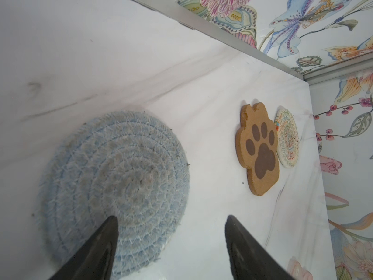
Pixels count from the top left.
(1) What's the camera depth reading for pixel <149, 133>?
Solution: 12.7 centimetres
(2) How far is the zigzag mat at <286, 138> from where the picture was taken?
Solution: 31.1 centimetres
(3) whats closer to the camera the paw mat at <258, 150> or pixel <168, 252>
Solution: Pixel <168, 252>
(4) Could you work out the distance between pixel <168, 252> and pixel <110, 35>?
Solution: 16.7 centimetres
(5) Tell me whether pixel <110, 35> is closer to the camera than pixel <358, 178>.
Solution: Yes
